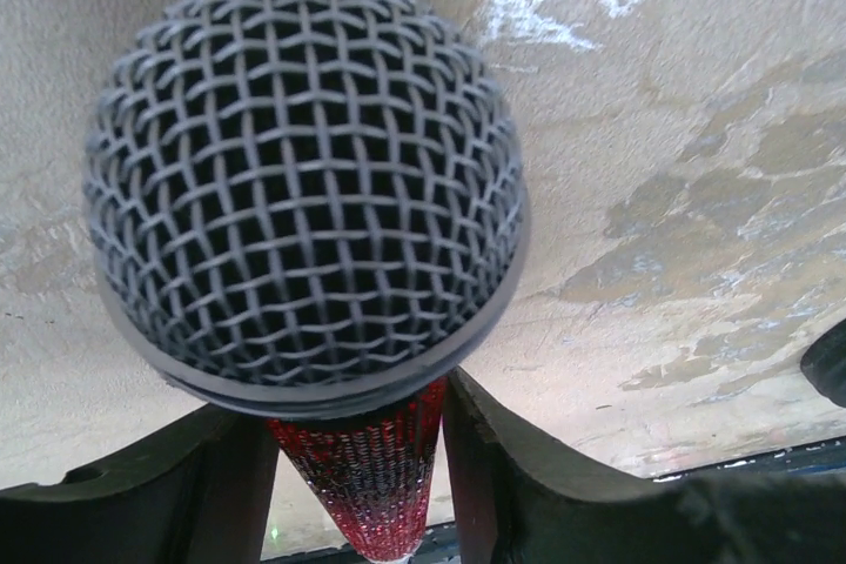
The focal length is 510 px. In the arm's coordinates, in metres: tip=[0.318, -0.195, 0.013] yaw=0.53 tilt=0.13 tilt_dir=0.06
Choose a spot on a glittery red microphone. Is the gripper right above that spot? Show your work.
Glittery red microphone: at (307, 193)
Spot straight below the gripper: (362, 369)
Gap right in the image ≈ -0.007 m
Gap up in the image ≈ 0.093 m
Image right, in the arm's axes = (cos(yaw), sin(yaw)) = (cos(0.53), sin(0.53)) = (0.863, 0.506)
Image up, in the arm's axes = (-sin(yaw), cos(yaw)) = (-0.506, 0.863)
Move = gap right × image right + gap up × image up = -0.007 × (0.863, 0.506) + 0.093 × (-0.506, 0.863) = (-0.053, 0.077) m
New position = tip + move = (0.318, -0.195) + (-0.053, 0.077) = (0.265, -0.118) m
Length of the move = √((-0.053)² + 0.077²) = 0.093 m
Lined up (within 0.02 m)? 0.093 ≥ 0.02, so no
